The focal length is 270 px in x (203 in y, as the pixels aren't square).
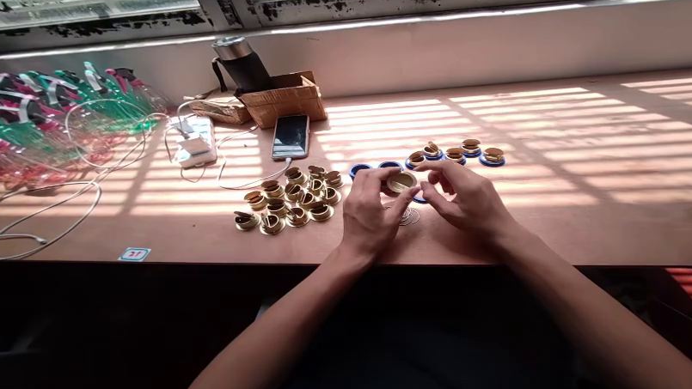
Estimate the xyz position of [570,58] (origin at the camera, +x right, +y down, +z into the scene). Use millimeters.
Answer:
(549, -437, 580)

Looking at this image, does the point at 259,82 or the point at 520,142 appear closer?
the point at 520,142

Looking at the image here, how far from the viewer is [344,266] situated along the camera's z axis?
34.0 cm

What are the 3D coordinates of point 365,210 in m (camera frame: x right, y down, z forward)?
(0.024, 0.024, 0.337)

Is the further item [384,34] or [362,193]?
[384,34]

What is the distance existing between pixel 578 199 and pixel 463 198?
227mm

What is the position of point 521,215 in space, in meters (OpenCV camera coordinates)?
(0.258, 0.039, 0.396)

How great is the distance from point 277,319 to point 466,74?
766 mm

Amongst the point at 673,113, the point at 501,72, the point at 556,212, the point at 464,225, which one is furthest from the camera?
the point at 501,72

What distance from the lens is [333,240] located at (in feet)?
1.390

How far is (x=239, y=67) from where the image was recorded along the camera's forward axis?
52.8 centimetres

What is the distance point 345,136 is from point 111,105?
0.666 metres

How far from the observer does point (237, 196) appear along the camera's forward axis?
0.514 m

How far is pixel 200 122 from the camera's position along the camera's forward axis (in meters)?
0.692

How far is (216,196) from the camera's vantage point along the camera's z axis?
0.523 metres

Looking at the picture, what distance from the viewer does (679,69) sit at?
59.7 cm

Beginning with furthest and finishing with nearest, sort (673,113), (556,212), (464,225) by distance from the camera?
(673,113) > (556,212) > (464,225)

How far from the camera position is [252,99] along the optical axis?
0.579 meters

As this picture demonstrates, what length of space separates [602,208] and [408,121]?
1.331 feet

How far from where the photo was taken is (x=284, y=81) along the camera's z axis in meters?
0.573

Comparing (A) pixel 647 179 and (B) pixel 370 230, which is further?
(A) pixel 647 179

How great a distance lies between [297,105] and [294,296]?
508 mm

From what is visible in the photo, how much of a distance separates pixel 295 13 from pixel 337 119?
35.6cm
